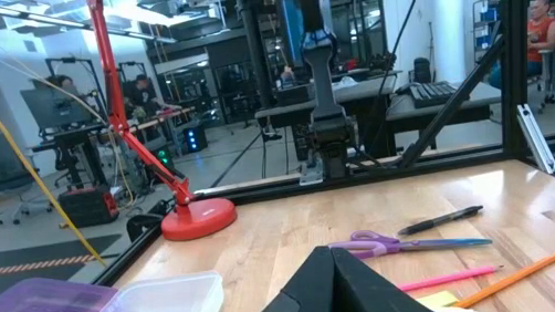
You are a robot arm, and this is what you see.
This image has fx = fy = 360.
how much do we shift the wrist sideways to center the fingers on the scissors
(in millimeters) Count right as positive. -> +83
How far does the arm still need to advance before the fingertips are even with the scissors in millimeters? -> 342
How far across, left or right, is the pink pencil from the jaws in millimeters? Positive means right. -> +194
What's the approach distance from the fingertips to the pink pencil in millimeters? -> 245
